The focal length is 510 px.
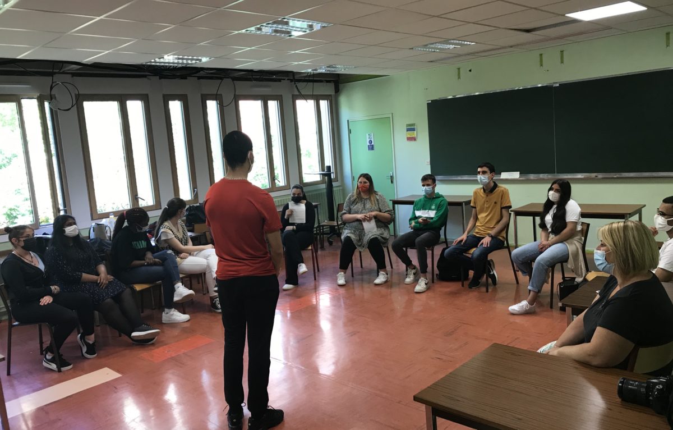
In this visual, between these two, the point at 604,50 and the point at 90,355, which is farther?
the point at 604,50

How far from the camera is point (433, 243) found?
5.79m

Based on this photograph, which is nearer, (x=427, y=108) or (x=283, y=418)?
(x=283, y=418)

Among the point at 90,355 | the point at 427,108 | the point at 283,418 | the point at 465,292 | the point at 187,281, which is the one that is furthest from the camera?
the point at 427,108

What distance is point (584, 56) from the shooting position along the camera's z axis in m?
6.37

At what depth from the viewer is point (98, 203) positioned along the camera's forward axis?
22.0ft

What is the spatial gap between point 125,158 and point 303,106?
3.35 meters

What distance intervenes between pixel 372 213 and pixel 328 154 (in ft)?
12.3

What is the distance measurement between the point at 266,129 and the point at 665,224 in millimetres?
6138

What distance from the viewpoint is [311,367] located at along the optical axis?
12.4ft

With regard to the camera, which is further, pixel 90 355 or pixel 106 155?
pixel 106 155

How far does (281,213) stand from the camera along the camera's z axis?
7098 millimetres

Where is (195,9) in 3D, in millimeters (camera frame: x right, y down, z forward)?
(-1022, -1486, 3721)

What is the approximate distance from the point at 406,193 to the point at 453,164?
1.09m

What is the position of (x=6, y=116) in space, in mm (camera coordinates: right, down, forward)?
(-3850, -1148, 5988)

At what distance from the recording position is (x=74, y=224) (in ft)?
14.6

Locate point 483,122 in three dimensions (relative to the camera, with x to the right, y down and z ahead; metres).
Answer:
(2.12, -1.34, 7.41)

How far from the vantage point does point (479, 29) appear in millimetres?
5156

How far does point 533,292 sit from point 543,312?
0.21 meters

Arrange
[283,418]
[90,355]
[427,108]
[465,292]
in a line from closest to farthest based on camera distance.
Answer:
[283,418]
[90,355]
[465,292]
[427,108]

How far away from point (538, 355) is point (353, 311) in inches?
121

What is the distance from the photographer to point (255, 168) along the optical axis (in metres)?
8.41

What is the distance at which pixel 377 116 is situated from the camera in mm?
8781
